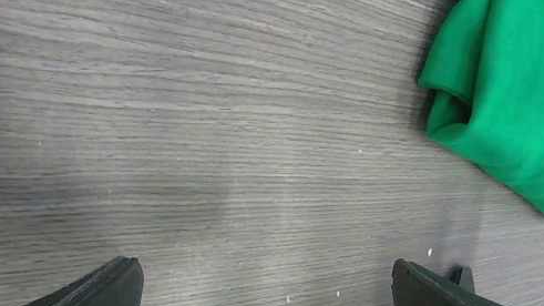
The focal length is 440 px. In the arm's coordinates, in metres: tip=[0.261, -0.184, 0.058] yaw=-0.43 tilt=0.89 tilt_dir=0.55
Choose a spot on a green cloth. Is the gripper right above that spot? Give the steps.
Green cloth: pixel (526, 67)
Where the gripper would land: (205, 241)
Error right in the picture ~ 0.184 m
Error up in the picture ~ 0.084 m
Picture right, in the arm's axes = (cos(yaw), sin(yaw)) = (cos(-0.43), sin(-0.43)) = (0.909, -0.417)
Picture up, in the arm's axes = (-sin(yaw), cos(yaw)) = (0.417, 0.909)
Move = error right * picture right + error up * picture up = 0.184 * (0.909, -0.417) + 0.084 * (0.417, 0.909) = (0.202, 0.000) m
Target = tip + move = (0.261, -0.184) + (0.202, 0.000) = (0.463, -0.184) m
Distance to move = sqrt(0.202**2 + 0.000**2) = 0.202 m
Lined up (within 0.02 m)? 0.202 >= 0.02, so no
